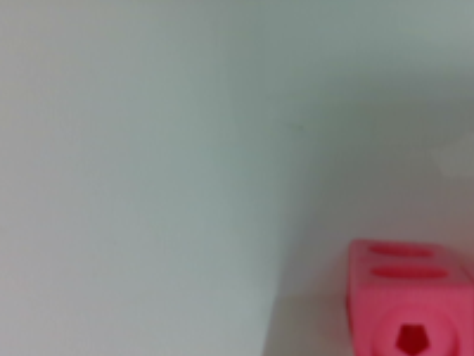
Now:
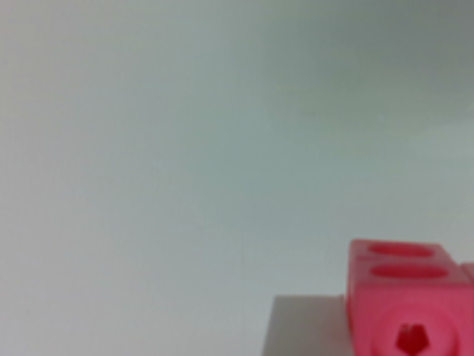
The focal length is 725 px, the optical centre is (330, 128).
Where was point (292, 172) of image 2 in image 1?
[286, 204]
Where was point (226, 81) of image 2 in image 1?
[194, 83]
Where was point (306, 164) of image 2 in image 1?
[305, 195]
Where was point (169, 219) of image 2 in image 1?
[118, 272]
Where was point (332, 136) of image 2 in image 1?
[340, 155]
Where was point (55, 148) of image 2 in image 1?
out of view
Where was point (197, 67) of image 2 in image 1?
[155, 64]
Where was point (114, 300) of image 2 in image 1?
out of view
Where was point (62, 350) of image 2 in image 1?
out of view
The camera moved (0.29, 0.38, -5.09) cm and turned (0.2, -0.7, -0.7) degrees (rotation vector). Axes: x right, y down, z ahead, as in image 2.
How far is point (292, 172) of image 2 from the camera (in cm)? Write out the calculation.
Same point in image 1: (286, 204)
Lens distortion: small
With the camera's turn undone = (286, 204) rotated by (-0.2, 0.7, 0.7) degrees = (294, 206)
Parallax in y = 206 - 172 = 34 px
Pixels from centre = 206 - 128 = 78 px
Depth = (focal length · move down - pixels from centre · move ahead) / parallax = (725 · 0.38 - 78 · (-5.09)) / 34 = (275.5 - (-397.02)) / 34 = 672.52 / 34 = 19.8 cm
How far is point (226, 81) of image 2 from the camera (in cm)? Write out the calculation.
Same point in image 1: (194, 83)
Lens distortion: small
With the camera's turn undone = (194, 83) rotated by (-0.2, 0.7, 0.7) degrees = (204, 84)
Parallax in x = 204 - 226 = -22 px
Pixels from centre = 204 - 330 = -126 px
Depth = (focal length · move right - pixels from centre · move ahead) / parallax = (725 · 0.29 - (-126) · (-5.09)) / (-22) = (210.25 - 641.34) / (-22) = -431.09 / (-22) = 19.6 cm
